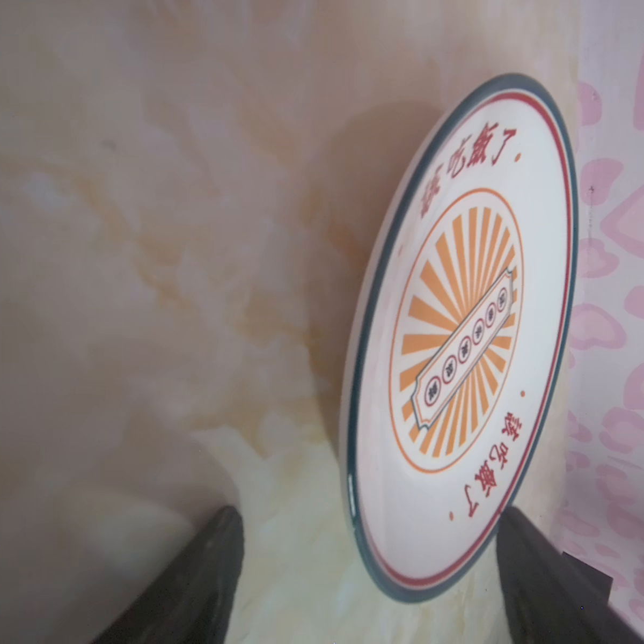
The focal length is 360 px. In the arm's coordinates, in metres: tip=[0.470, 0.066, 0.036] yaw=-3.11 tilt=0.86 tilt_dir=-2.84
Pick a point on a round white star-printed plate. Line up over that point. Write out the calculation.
Round white star-printed plate: pixel (456, 347)
Going straight down, the gripper lands at: (347, 519)
Gap right in the image ≈ 0.084 m
Gap up in the image ≈ 0.021 m
Image right, in the arm's axes = (cos(yaw), sin(yaw)) = (cos(-3.11), sin(-3.11)) = (-1.000, -0.032)
Image up, in the arm's axes = (-sin(yaw), cos(yaw)) = (0.032, -1.000)
Move = gap right × image right + gap up × image up = 0.084 × (-1.000, -0.032) + 0.021 × (0.032, -1.000) = (-0.083, -0.024) m
Target = tip + move = (0.470, 0.066) + (-0.083, -0.024) = (0.387, 0.042) m
Distance to move = √((-0.083)² + (-0.024)²) = 0.086 m
Lined up before the move (within 0.02 m)? 0.086 ≥ 0.02, so no
